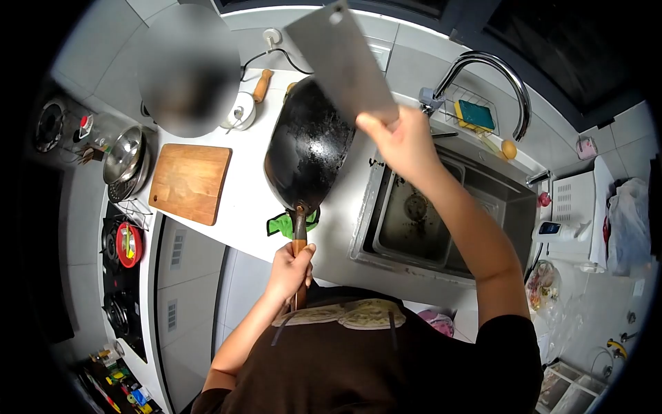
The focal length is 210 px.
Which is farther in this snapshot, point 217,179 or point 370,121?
point 217,179

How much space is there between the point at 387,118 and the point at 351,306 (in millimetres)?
242

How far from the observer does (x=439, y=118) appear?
596mm

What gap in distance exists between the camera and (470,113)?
1.363 ft

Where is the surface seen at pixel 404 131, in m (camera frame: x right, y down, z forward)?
(0.069, -0.086, 0.218)

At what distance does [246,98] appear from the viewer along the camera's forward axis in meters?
0.572

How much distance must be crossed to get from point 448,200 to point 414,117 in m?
0.108

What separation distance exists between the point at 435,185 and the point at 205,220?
1.971ft

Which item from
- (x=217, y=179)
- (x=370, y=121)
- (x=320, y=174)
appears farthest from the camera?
(x=217, y=179)

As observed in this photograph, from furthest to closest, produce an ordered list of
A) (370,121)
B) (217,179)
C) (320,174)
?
(217,179) > (320,174) > (370,121)

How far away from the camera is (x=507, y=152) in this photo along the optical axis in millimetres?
551

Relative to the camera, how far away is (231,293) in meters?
1.398

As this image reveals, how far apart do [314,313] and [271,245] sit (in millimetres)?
345

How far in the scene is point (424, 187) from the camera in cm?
24.0

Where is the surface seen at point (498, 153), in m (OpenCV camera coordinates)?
(0.538, -0.189, 0.562)

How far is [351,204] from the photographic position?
563 mm

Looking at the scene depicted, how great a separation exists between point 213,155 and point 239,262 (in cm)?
106.7

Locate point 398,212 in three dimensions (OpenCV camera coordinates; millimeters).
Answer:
(189, 11, 693)

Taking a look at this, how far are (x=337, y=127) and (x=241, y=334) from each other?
0.361 metres

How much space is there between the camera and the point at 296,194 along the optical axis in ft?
1.076

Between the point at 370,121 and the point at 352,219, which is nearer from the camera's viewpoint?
the point at 370,121

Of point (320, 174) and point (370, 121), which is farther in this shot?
point (320, 174)

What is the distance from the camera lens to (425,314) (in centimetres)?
120.9
